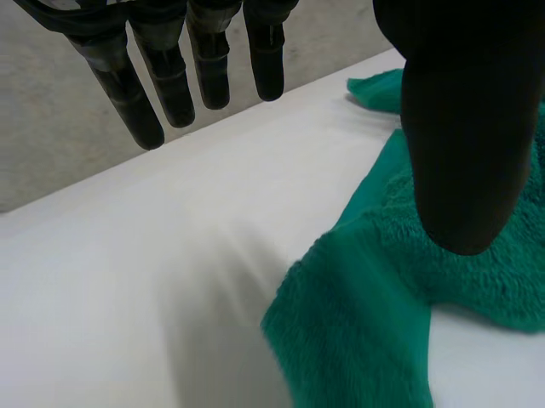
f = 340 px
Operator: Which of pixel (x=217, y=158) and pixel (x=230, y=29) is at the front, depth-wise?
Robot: Pixel (x=217, y=158).
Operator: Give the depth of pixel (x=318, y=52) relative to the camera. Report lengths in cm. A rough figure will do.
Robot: 78 cm.
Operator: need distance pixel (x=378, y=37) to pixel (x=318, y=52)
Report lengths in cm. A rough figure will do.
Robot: 18 cm.
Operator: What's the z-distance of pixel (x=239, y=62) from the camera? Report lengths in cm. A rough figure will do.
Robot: 71 cm.
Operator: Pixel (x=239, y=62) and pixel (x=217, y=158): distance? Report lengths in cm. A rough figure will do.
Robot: 28 cm.
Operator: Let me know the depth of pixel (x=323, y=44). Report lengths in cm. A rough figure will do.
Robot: 78 cm.
